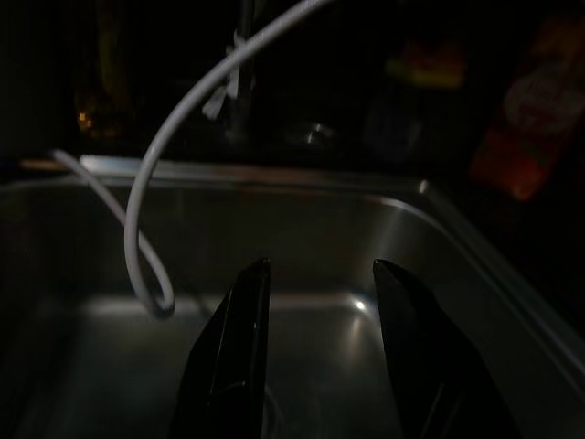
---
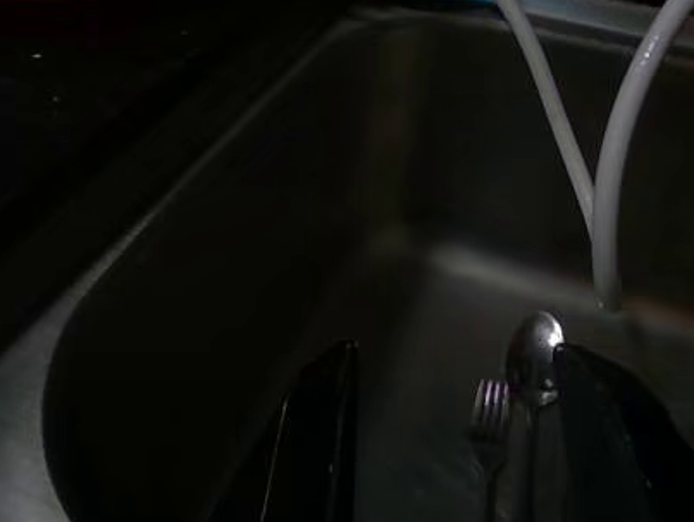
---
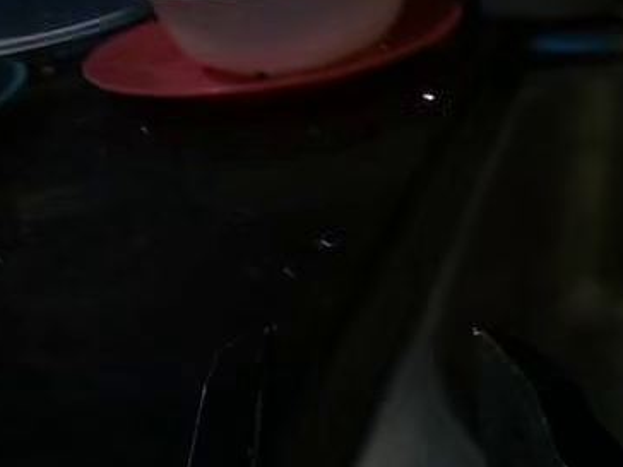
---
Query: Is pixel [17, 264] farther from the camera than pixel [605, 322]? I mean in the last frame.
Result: no
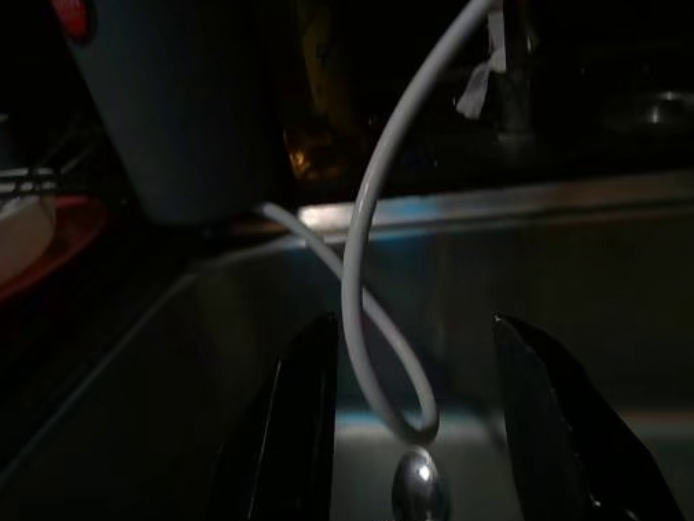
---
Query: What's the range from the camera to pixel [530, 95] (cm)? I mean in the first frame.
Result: 43.6
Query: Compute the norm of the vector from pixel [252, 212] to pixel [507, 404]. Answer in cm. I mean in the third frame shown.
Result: 16.6
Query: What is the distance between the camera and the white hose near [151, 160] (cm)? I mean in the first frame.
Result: 31.1
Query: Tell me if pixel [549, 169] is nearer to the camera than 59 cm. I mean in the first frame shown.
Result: yes
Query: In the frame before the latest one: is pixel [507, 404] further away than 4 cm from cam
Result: yes
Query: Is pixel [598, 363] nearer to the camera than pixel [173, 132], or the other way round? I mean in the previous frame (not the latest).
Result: pixel [173, 132]
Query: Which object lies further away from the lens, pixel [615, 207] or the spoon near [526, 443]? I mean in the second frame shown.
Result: spoon near [526, 443]
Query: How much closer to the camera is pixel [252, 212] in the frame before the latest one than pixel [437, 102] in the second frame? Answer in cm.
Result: 18.0
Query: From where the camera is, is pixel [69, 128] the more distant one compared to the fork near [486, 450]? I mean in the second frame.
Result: no
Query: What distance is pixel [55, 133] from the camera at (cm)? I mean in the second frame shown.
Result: 25.7
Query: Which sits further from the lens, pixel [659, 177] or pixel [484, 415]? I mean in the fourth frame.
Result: pixel [484, 415]
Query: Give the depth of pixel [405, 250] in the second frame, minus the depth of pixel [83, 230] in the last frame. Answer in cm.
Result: 9.8
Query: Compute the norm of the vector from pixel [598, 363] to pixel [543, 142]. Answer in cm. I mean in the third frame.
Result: 16.2
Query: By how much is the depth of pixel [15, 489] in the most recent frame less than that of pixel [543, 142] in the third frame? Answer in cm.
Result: 12.4
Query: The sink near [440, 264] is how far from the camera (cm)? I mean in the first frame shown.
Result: 45.2
